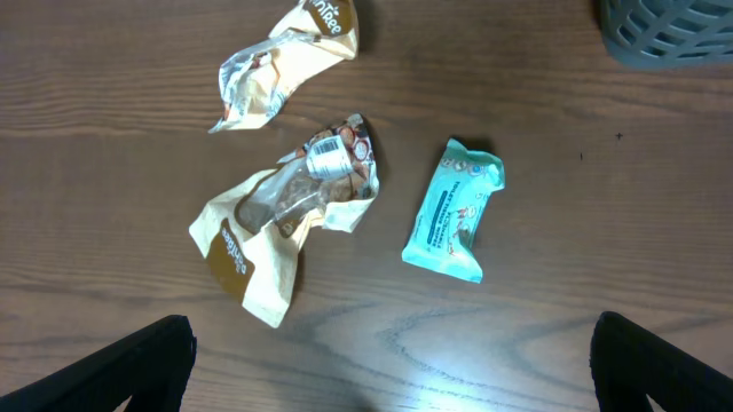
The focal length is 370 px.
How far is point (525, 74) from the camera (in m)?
0.364
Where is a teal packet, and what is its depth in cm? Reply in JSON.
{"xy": [470, 172], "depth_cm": 32.0}
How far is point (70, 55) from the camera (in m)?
0.467
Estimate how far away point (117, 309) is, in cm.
42.3
